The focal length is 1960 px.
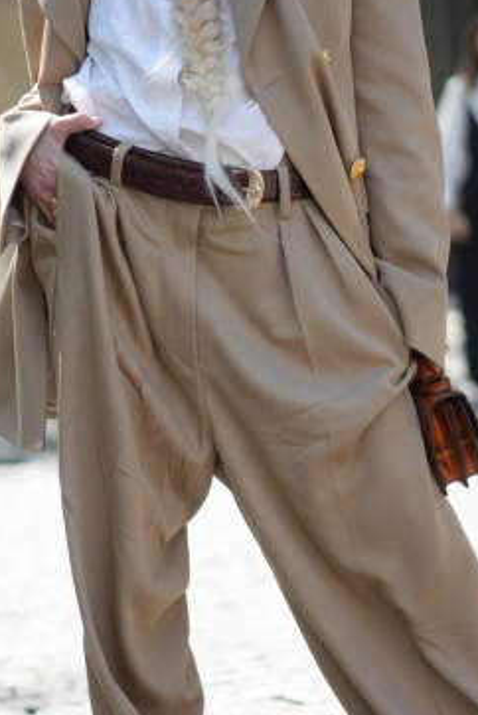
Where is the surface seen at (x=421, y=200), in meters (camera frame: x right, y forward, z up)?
(0.29, 3.05, 0.25)

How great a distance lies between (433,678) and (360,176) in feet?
2.57

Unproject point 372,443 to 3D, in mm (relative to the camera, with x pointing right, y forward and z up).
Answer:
(204, 3002, -131)

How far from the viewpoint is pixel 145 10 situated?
3.01 m

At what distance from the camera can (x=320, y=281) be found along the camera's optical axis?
3.01m

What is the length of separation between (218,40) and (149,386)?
21.3 inches

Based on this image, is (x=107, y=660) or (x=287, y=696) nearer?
(x=107, y=660)

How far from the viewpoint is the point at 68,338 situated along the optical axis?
9.92ft

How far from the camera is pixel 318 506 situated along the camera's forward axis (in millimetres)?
2997

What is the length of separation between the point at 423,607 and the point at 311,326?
46cm

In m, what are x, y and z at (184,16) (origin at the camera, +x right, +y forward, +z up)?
(-0.08, 2.96, 0.52)

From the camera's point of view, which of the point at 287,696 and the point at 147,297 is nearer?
the point at 147,297

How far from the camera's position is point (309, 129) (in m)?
2.98

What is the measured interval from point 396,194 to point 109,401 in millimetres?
551

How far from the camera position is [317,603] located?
9.88ft

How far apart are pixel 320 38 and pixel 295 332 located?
1.49 feet

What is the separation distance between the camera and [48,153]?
3.03 m

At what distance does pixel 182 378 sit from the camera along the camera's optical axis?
3.04 meters

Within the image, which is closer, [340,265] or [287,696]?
[340,265]

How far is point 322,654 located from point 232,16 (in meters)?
1.01

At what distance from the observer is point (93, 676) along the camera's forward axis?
9.82ft
